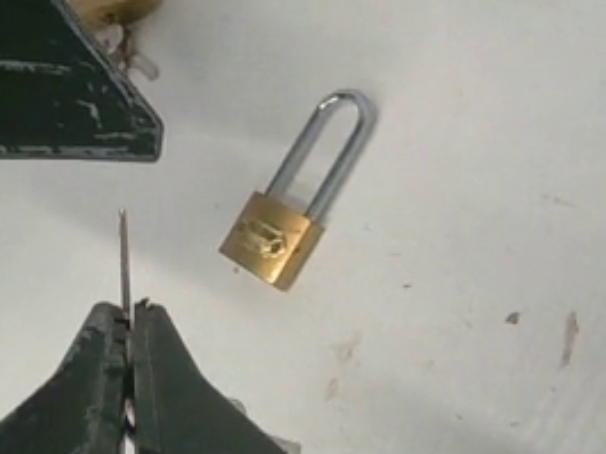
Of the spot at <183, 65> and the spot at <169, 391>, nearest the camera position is the spot at <169, 391>.
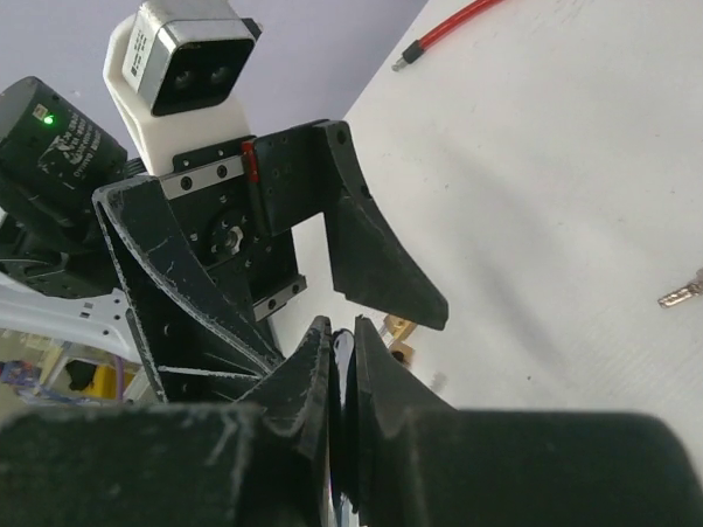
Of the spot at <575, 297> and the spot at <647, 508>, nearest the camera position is the spot at <647, 508>.
